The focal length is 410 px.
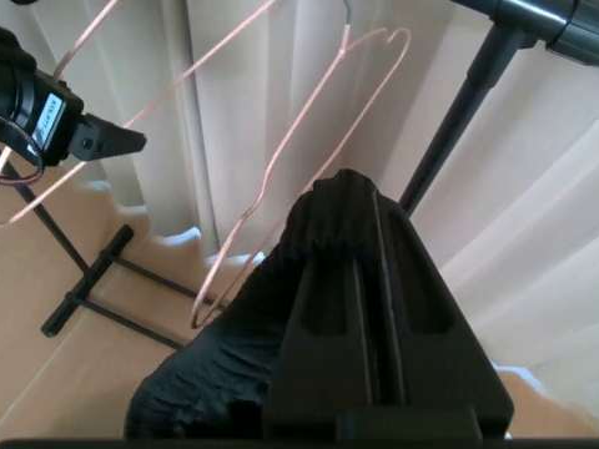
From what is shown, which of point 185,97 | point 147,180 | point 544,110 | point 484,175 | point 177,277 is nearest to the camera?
point 544,110

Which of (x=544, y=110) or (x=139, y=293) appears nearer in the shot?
(x=544, y=110)

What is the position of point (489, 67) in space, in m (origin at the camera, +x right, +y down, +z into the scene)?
(0.135, -0.111, 0.277)

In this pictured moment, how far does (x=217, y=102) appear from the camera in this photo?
0.828 metres

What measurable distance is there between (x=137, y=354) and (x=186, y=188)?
1.706 ft

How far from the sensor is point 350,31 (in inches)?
24.27

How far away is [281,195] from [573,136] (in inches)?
25.43

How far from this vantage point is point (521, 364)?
121.9 centimetres

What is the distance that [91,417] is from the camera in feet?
3.809

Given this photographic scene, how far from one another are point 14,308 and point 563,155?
1484 mm

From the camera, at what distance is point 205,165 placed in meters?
1.002

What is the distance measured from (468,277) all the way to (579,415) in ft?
2.564

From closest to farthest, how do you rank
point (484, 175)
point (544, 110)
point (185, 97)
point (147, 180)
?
point (544, 110), point (484, 175), point (185, 97), point (147, 180)

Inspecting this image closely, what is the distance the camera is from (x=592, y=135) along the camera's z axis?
0.550 meters

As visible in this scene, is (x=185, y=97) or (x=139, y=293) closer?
(x=185, y=97)

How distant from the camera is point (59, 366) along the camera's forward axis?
1221mm

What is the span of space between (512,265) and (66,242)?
3.725 ft

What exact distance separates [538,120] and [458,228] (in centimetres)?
31.8

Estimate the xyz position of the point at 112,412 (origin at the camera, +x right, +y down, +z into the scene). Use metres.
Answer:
(-0.517, 0.524, 1.172)

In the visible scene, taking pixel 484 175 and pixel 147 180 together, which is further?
pixel 147 180

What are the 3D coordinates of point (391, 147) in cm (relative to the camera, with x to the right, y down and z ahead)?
(16.9, -14.1, 73.9)

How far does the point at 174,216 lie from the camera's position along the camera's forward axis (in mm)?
1376

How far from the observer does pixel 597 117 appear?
52.6cm
